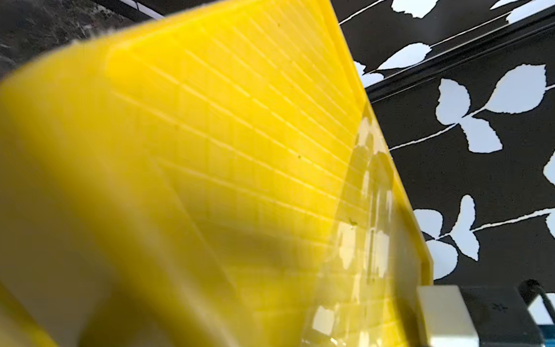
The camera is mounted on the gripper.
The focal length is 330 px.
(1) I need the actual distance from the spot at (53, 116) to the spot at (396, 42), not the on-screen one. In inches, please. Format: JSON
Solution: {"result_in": 26.3}
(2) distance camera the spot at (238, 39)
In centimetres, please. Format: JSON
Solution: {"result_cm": 11.3}
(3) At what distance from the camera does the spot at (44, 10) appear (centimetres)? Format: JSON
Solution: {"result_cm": 27.8}
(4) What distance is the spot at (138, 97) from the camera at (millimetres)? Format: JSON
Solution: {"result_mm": 73}
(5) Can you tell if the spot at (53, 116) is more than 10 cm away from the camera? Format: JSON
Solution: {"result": false}
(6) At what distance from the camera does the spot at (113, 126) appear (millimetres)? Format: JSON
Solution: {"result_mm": 66}
